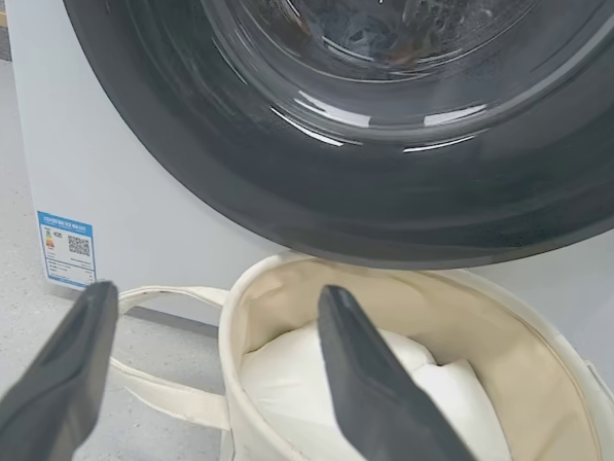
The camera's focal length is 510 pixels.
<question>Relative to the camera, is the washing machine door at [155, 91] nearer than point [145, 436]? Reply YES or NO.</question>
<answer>YES.</answer>
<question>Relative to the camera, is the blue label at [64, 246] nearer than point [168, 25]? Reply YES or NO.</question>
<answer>NO.</answer>
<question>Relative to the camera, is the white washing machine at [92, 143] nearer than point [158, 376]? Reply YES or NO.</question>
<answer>YES.</answer>
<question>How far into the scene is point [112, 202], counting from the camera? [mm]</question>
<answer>Depth: 519 millimetres.</answer>
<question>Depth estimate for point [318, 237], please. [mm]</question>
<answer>452 millimetres.</answer>
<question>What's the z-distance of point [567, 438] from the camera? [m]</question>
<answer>0.42 metres from the camera.</answer>
